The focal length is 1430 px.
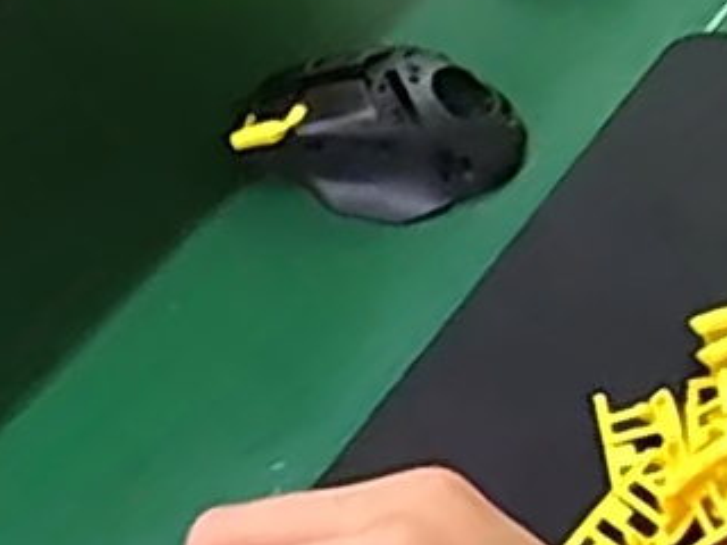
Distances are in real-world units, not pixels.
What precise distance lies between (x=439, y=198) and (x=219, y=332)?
9.9cm

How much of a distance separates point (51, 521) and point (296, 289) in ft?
0.393

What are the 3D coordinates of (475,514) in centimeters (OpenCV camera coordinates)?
(2.5, 5.4, 31.9)

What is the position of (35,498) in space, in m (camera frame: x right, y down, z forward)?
(-0.112, 0.078, 0.507)

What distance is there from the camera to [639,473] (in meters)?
0.453

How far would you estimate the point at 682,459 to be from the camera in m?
0.448

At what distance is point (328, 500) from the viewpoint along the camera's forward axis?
12.96 inches

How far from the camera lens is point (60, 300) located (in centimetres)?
72.6

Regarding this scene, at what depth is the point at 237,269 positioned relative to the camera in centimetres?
54.7

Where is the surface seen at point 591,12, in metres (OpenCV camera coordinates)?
(0.100, -0.113, 0.617)

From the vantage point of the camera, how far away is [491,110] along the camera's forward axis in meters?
0.559

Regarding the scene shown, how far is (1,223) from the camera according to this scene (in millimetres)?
709

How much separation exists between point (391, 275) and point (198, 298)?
72 millimetres

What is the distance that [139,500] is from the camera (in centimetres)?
50.0

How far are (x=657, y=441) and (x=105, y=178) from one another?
1.206ft

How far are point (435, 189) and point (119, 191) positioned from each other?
9.32 inches

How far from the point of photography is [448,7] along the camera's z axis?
0.668 m
